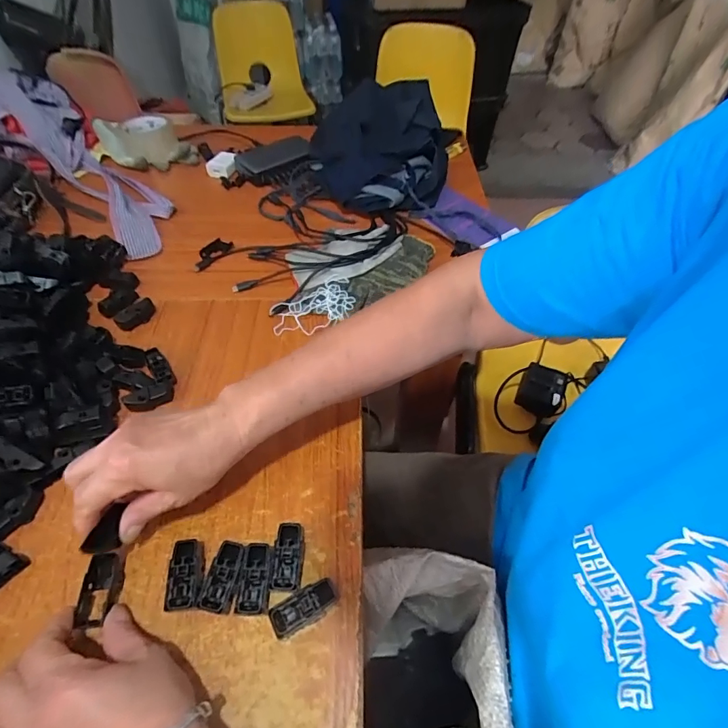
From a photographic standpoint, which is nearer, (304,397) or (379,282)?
(304,397)

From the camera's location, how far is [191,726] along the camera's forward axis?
25.1 cm

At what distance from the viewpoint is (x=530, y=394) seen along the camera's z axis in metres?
0.818

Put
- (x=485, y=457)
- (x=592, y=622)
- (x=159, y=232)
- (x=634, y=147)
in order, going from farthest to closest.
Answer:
(x=634, y=147), (x=159, y=232), (x=485, y=457), (x=592, y=622)

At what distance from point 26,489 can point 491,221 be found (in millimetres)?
646

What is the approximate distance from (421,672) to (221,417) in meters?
0.550

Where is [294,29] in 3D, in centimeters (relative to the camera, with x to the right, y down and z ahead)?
(-37.4, -180.0, 233.8)

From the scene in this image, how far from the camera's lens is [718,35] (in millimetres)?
1898

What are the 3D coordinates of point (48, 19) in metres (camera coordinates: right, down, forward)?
(-0.856, -0.933, 1.178)

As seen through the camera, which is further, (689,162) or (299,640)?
(299,640)

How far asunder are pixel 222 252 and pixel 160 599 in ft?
1.399

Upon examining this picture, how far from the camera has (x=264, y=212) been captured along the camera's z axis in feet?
2.193

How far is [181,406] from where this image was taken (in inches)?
17.56

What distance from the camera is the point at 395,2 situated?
173.7 centimetres

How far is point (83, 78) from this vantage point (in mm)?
1181

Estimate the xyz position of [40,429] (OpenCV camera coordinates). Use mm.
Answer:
(-293, 59, 393)

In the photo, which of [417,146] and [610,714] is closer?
[610,714]

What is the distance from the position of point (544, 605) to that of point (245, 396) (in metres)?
0.260

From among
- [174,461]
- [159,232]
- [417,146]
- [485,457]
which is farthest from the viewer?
[417,146]

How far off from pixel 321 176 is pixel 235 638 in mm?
628

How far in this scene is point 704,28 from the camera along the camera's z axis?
1.978 metres

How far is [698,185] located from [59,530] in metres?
0.507

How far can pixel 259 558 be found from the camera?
1.117 ft
